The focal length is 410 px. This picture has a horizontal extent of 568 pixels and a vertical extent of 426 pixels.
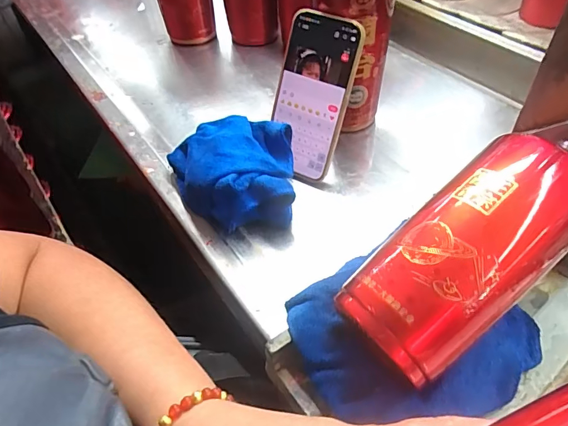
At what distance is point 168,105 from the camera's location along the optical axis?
555mm

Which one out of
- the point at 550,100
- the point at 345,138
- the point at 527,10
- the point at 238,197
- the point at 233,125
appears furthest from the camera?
the point at 527,10

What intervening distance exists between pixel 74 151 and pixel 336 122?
1.034 meters

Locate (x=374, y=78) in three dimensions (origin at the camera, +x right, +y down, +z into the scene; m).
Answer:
(0.099, -0.147, 0.440)

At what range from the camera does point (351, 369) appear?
0.271 m

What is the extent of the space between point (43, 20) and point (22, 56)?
1.074 meters

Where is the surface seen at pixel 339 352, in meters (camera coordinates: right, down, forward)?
(0.038, 0.094, 0.281)

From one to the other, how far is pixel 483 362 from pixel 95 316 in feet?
0.816

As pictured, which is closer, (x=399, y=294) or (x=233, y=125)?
(x=399, y=294)

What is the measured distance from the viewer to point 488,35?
21.06 inches

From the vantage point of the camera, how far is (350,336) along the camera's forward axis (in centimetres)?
28.9

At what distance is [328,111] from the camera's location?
409mm

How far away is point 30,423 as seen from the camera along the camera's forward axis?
0.574 ft

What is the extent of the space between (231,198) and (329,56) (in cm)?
16.7

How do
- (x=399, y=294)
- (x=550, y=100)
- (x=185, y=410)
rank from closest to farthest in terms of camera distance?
(x=185, y=410)
(x=399, y=294)
(x=550, y=100)

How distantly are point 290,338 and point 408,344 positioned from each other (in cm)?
9.0

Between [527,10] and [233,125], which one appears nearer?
[233,125]

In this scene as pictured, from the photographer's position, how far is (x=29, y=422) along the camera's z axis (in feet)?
0.574

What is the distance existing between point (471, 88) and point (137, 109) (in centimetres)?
44.5

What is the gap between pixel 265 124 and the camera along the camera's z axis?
43.0cm

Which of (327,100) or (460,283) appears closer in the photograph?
(460,283)

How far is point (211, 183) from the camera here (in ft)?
1.233

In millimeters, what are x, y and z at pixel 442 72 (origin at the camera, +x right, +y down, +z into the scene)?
(223, -197, 560)
